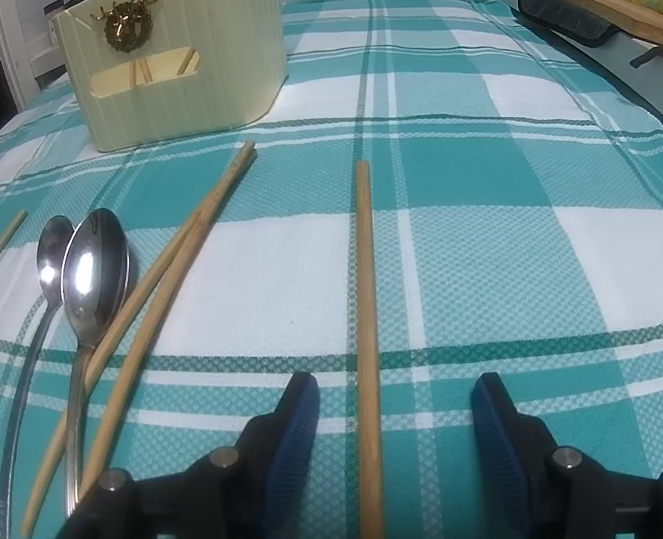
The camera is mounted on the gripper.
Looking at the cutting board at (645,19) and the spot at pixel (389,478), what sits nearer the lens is the spot at pixel (389,478).
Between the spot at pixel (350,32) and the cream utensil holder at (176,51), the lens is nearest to the cream utensil holder at (176,51).
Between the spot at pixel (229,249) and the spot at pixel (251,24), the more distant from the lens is the spot at pixel (251,24).
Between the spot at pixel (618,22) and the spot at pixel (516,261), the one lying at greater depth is the spot at pixel (618,22).
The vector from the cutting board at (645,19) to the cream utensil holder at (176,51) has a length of 41.6 cm.
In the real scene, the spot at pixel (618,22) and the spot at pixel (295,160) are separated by 33.7 cm, point to point.
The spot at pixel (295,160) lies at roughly 22.1 cm from the camera.
